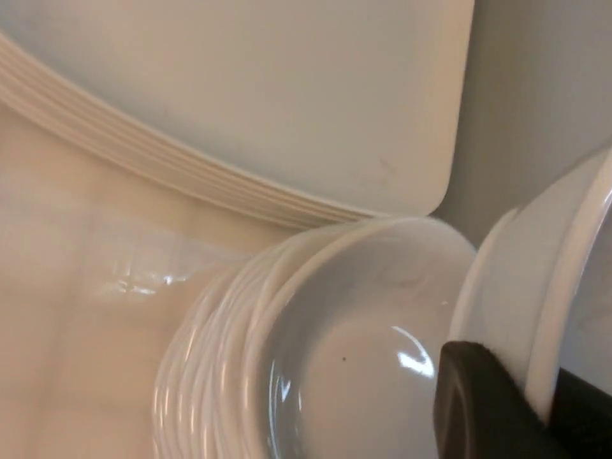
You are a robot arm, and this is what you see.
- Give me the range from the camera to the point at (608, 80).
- 30.2 cm
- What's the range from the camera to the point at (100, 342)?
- 25.5 cm
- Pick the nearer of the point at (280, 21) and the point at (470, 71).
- The point at (280, 21)
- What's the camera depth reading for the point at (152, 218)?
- 28.2 cm
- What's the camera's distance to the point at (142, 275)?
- 27.2 cm
